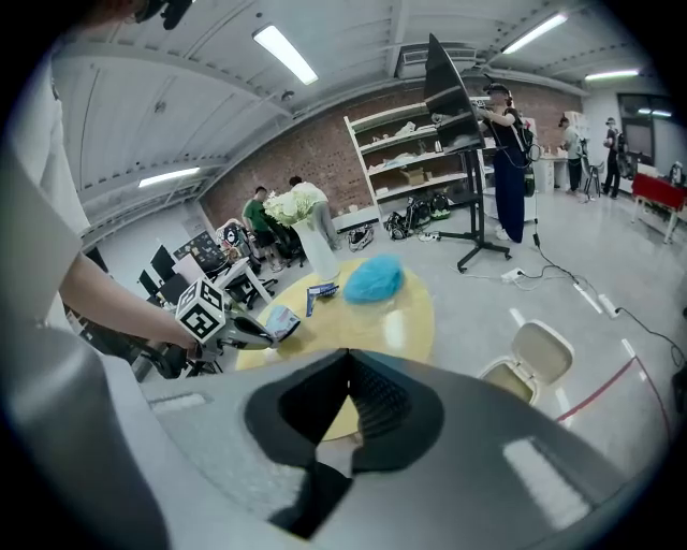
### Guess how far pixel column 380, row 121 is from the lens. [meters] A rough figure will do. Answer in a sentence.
The distance between the lens and pixel column 380, row 121 is 2.2 m.

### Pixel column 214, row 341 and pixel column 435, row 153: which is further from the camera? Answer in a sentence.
Depth comparison of pixel column 214, row 341 and pixel column 435, row 153: the farther is pixel column 435, row 153.

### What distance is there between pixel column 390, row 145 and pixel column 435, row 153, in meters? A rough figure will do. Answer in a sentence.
Between pixel column 390, row 145 and pixel column 435, row 153, the distance is 0.8 m.

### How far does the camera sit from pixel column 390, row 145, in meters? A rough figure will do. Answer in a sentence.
The estimated depth of pixel column 390, row 145 from the camera is 2.5 m.

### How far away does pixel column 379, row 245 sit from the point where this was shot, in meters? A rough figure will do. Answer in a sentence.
The range from the camera to pixel column 379, row 245 is 2.4 m.

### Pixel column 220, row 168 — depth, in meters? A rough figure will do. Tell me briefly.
The camera depth at pixel column 220, row 168 is 3.0 m.

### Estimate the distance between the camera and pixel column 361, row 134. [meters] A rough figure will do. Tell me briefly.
Pixel column 361, row 134 sits 2.5 m from the camera.

